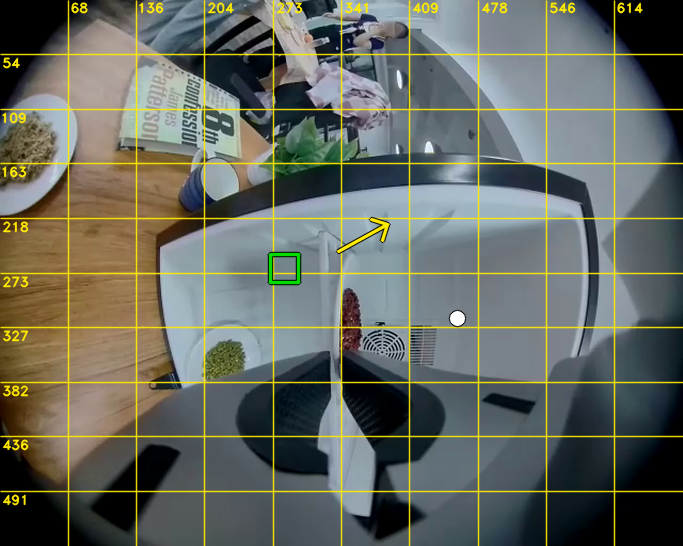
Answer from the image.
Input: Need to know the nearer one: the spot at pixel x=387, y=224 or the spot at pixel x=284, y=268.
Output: the spot at pixel x=387, y=224
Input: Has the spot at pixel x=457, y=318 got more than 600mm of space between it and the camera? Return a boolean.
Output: false
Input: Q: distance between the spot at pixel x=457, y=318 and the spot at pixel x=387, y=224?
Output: approximately 238mm
